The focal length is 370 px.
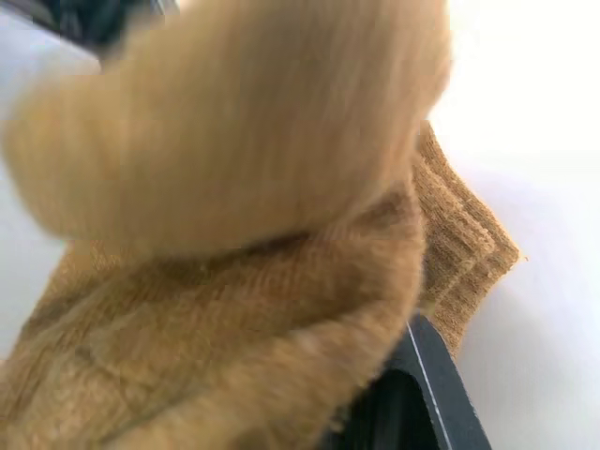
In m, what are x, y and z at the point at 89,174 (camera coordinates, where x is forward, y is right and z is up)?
(0.064, -0.036, 0.009)

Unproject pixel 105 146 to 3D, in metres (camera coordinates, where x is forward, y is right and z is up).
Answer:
(0.062, -0.032, 0.013)

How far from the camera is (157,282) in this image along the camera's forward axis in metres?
0.06

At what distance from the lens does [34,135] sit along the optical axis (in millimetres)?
67

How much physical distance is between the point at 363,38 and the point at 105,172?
47 mm

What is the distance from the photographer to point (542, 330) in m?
0.11

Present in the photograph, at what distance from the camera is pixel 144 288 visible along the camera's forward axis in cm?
6.3

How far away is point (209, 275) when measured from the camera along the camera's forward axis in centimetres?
6.1

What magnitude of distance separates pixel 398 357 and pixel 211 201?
41 millimetres

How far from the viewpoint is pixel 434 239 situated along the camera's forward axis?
3.89 inches

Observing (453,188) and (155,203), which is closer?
(155,203)

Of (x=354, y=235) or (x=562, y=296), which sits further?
(x=562, y=296)

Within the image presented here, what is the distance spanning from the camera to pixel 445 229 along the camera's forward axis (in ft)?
0.32

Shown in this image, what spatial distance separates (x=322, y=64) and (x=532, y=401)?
10.1 cm

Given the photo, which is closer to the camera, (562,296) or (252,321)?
(252,321)

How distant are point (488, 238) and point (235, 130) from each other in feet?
0.26

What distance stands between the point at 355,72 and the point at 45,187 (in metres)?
0.06

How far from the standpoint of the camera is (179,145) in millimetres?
59

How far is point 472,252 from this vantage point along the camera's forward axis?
0.10 m

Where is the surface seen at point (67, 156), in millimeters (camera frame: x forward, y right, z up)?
(65, -40, 12)
